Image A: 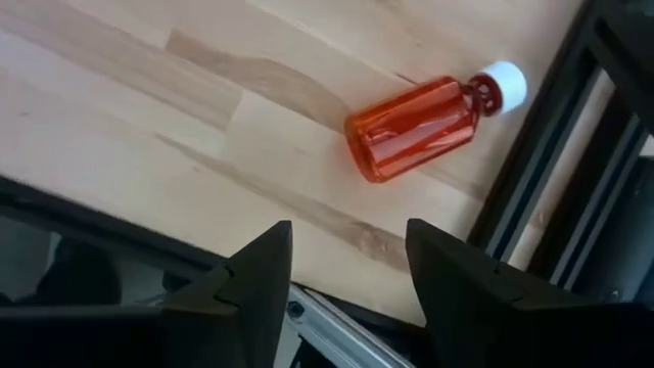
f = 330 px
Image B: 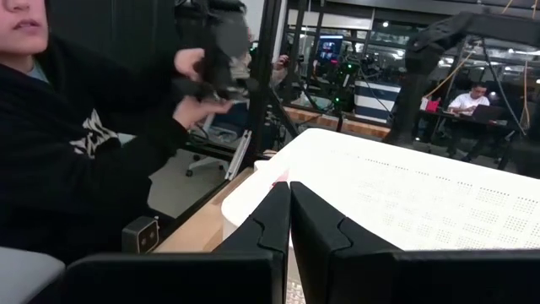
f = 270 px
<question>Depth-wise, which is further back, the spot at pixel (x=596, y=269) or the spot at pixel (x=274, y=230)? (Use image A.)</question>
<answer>spot at pixel (x=596, y=269)</answer>
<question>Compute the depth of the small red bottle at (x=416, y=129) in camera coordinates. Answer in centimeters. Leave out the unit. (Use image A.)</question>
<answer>19</answer>
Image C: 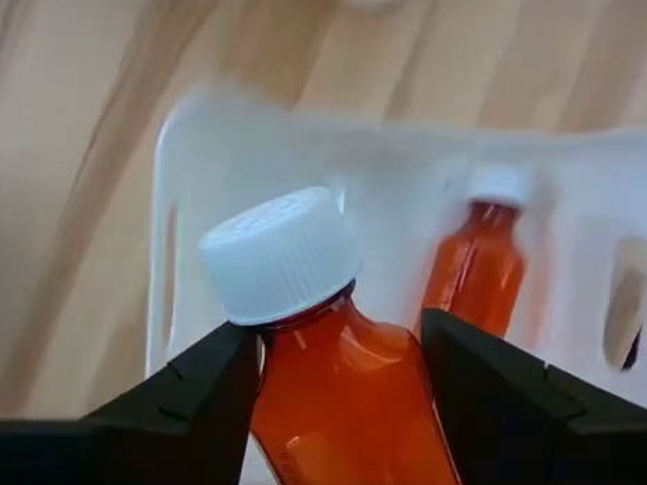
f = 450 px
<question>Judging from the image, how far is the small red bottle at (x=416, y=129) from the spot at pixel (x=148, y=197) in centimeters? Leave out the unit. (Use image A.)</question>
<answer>16</answer>
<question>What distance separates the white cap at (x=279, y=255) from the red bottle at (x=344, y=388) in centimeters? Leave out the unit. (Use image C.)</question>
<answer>3</answer>
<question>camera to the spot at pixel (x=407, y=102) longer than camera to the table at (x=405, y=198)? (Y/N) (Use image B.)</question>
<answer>Y</answer>
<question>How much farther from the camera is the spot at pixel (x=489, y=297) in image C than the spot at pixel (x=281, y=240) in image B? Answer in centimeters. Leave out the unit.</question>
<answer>16</answer>
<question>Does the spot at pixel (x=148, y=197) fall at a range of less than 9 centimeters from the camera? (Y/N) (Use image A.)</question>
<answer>N</answer>
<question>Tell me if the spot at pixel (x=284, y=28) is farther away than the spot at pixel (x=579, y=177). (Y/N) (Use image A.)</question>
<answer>N</answer>
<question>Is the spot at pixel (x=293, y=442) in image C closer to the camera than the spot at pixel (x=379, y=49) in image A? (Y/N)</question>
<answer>Y</answer>
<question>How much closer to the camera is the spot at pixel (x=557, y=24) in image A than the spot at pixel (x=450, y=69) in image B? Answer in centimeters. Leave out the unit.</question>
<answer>326</answer>
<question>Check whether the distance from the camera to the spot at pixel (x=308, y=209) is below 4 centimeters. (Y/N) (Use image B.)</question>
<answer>N</answer>
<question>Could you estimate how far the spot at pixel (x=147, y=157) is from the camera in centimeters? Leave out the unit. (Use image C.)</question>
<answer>22</answer>
